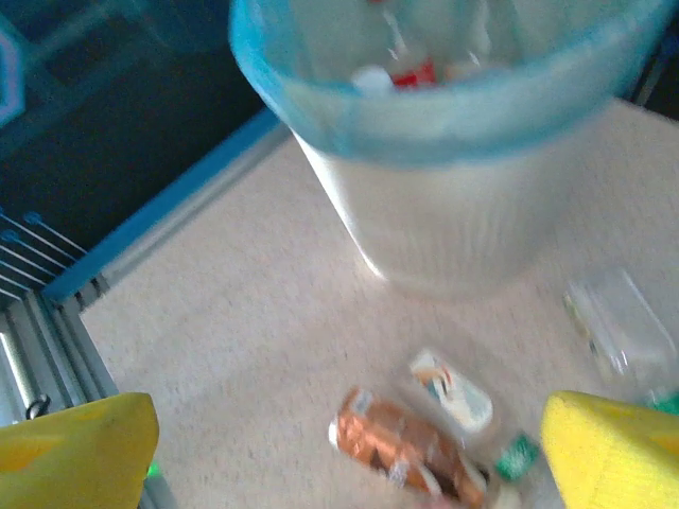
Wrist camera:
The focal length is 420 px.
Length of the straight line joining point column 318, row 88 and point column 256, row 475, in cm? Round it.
37 cm
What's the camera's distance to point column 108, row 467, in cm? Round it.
8 cm
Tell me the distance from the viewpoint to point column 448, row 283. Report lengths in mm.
407 mm
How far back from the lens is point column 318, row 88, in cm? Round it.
21 cm
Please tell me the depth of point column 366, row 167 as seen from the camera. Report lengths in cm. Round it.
24 cm
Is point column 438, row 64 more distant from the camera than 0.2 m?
yes
